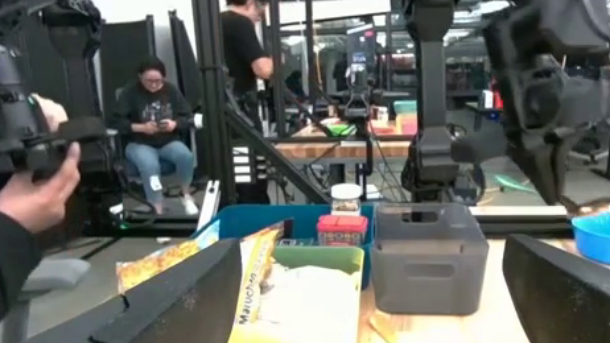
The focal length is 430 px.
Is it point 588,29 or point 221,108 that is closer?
point 588,29

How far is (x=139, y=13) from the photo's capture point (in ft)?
13.006

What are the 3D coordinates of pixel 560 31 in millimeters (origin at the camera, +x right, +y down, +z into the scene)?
(221, -122, 357)

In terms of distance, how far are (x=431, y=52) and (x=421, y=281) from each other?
36.8cm

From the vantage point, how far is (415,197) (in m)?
0.712

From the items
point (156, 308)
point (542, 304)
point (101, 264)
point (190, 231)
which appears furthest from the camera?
point (190, 231)

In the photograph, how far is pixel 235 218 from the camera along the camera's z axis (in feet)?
2.423

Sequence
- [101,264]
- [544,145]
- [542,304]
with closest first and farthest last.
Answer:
[542,304]
[544,145]
[101,264]

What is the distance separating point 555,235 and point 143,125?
3145 mm

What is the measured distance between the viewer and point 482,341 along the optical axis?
0.430m

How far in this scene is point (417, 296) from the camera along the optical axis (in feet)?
1.589

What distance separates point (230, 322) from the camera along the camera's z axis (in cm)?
9.9

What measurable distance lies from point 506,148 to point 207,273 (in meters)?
0.400

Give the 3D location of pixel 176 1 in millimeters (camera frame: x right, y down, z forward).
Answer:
(-1151, -1527, 4044)

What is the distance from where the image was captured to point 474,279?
0.471m

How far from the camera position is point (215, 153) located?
76.1cm

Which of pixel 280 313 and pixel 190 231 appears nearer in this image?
pixel 280 313

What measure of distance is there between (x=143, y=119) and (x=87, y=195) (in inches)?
104.46

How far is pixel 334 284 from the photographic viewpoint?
17.84 inches

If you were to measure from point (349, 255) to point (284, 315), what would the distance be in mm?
142

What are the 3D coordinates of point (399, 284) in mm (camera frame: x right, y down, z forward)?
(109, 131, 487)

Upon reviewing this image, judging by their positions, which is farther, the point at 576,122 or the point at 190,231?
the point at 190,231

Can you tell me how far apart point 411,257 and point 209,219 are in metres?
0.368
